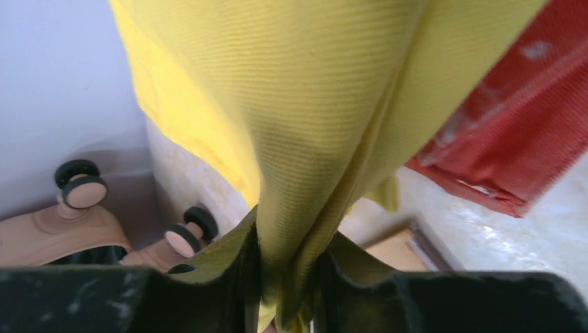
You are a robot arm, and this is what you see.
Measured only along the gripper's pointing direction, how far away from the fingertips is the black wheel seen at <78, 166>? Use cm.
~18.9 centimeters.
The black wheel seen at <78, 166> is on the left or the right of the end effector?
Left.
